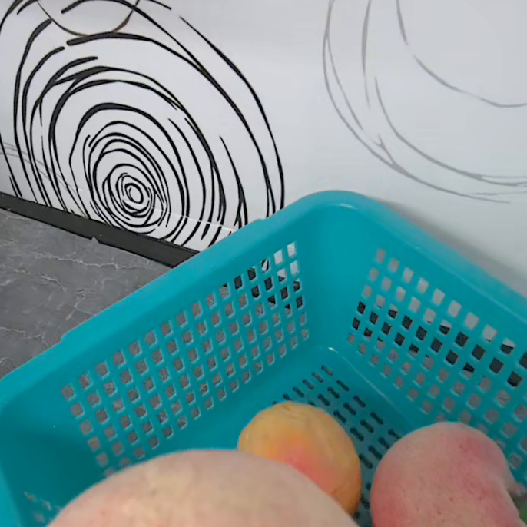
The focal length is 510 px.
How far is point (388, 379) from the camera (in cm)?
34.4
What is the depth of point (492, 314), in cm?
26.7
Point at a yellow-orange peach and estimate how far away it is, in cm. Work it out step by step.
Pixel: (293, 434)
Edge pixels: (256, 415), (361, 476)
Span in the image = √((361 − 256)² + (476 − 415)²) = 121 px
Actual span ≈ 6.1 cm
Distance = focal length × actual span ÷ span in the image = 510 × 6.1 ÷ 121 = 25.7 cm
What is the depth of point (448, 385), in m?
0.305
